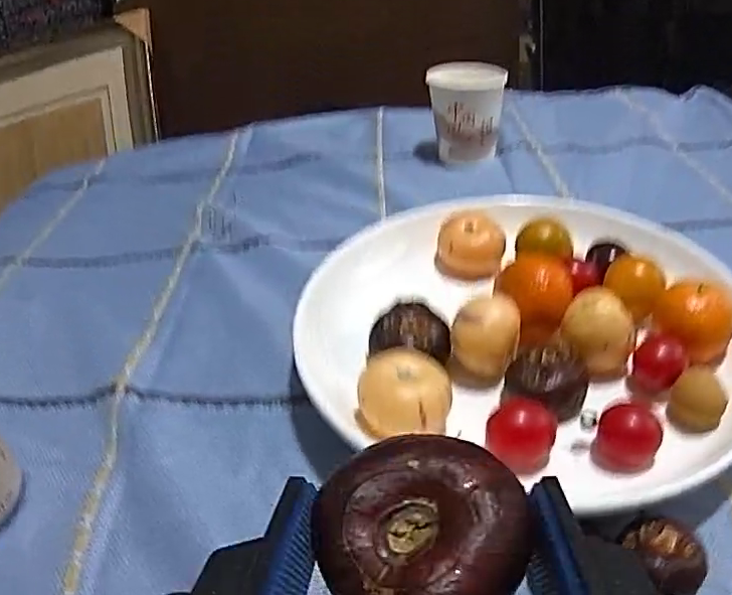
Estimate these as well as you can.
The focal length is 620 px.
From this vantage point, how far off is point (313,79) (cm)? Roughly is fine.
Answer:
~131 cm
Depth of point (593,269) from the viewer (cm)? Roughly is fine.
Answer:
~35 cm
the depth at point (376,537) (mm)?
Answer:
~103 mm
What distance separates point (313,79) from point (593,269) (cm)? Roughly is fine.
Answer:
~109 cm
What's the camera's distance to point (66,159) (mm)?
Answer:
~1262 mm
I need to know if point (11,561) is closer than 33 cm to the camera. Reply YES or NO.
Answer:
YES
